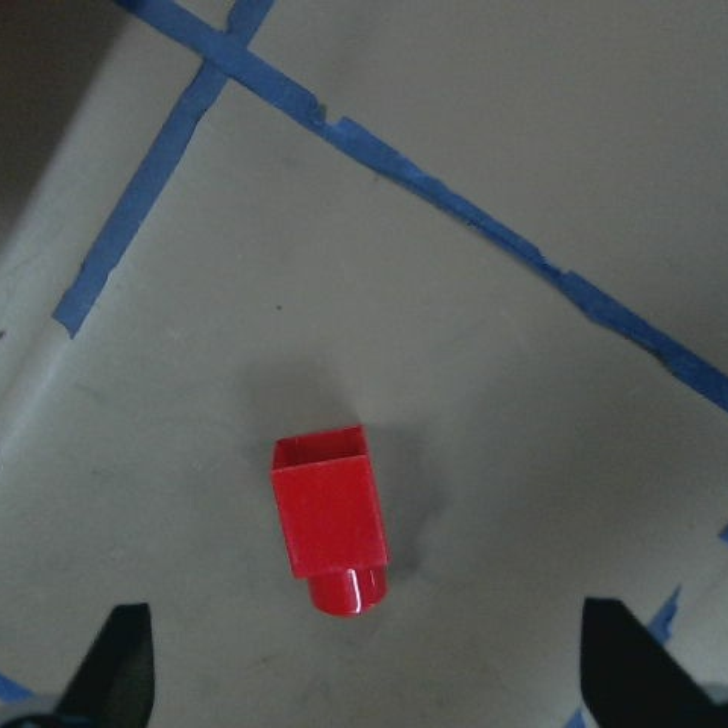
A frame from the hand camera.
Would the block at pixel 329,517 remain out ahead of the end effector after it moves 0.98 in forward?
yes
